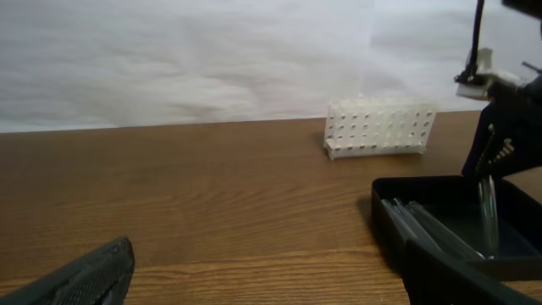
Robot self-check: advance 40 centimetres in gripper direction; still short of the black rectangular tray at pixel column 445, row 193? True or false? False
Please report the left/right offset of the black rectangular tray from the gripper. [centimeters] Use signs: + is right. 22.7
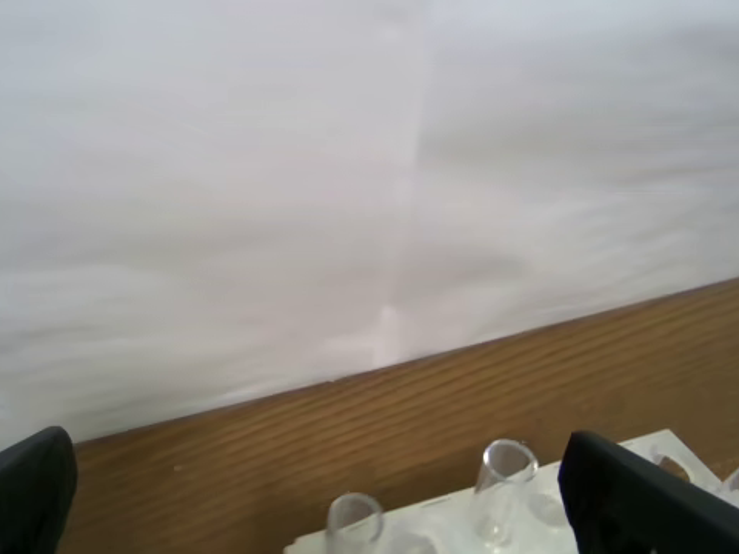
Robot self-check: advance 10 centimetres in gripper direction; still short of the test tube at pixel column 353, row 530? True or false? False
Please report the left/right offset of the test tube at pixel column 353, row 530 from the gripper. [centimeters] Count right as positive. 1.1
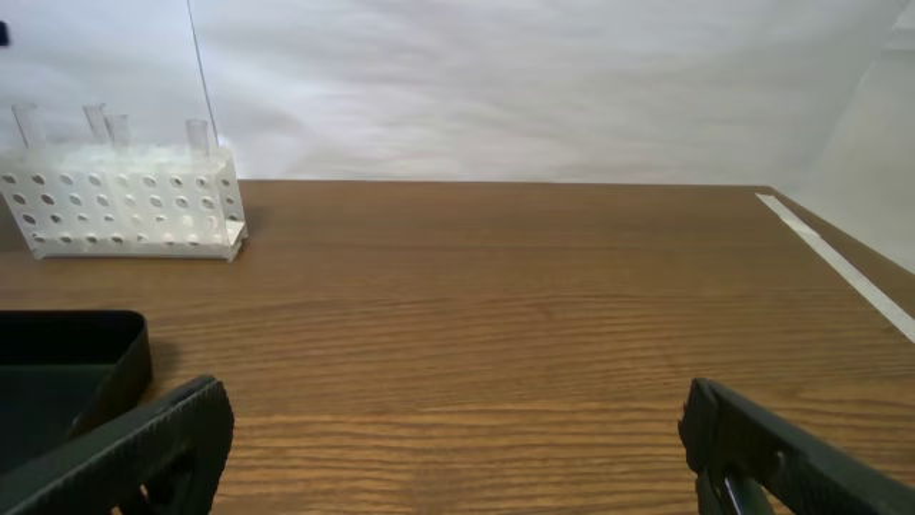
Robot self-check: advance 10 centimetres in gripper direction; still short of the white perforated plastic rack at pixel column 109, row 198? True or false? True
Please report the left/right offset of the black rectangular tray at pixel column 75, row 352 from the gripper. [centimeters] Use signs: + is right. -26.8
